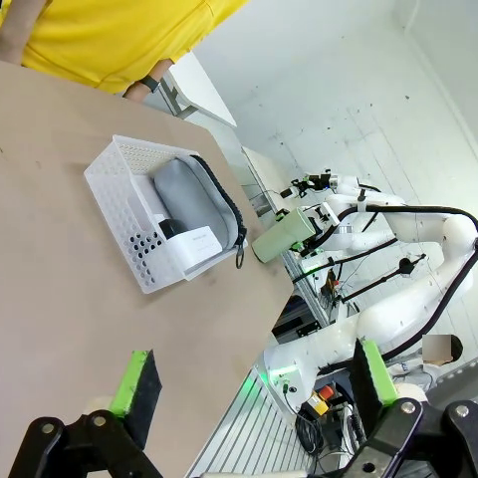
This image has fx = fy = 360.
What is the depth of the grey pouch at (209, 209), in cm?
62.3
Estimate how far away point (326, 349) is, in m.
0.936
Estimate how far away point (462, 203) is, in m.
2.916
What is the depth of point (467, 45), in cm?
195.2
